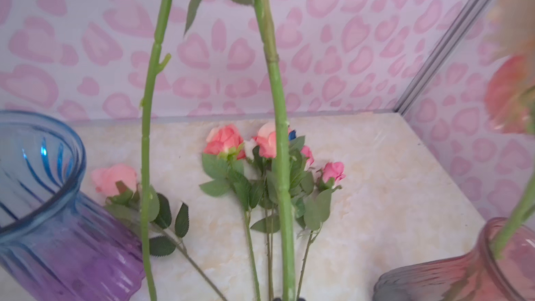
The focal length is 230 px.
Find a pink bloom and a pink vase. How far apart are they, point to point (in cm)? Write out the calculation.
Pink bloom: pixel (118, 173), depth: about 34.6 cm
Pink vase: pixel (432, 298), depth: about 29.2 cm
Gap across the image: about 46.1 cm
Depth gap = 34.6 - 29.2 = 5.4 cm
Total distance = sqrt(gap across the image^2 + depth gap^2) = sqrt(46.1^2 + 5.4^2) = 46.4 cm
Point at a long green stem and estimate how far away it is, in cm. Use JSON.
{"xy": [246, 213], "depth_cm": 40.9}
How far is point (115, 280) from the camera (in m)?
0.255
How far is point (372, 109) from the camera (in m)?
0.755
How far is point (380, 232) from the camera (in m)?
0.469
